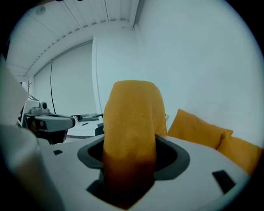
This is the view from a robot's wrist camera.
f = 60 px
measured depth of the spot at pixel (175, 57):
38.7 centimetres.
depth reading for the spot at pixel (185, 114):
35.2 centimetres.
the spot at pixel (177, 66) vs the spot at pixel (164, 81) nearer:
The spot at pixel (177, 66).
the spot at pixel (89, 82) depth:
124.2 centimetres.
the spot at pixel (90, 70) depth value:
118.9 centimetres.
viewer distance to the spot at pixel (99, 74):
108.7 centimetres.
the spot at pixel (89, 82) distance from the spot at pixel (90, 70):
30.6 centimetres.
